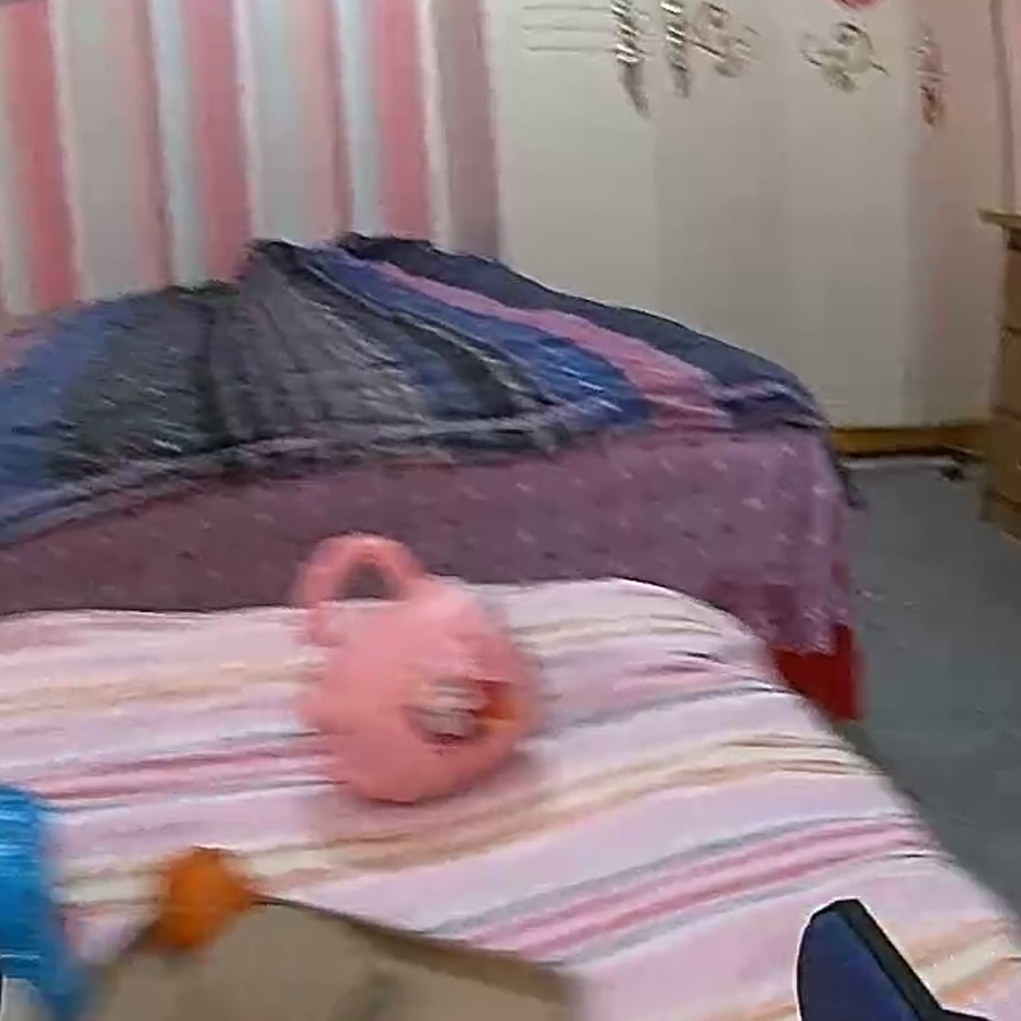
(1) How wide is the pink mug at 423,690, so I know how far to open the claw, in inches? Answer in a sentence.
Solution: The pink mug at 423,690 measures 3.1 inches across.
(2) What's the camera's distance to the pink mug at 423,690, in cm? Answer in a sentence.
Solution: The pink mug at 423,690 is at a depth of 35.1 centimetres.
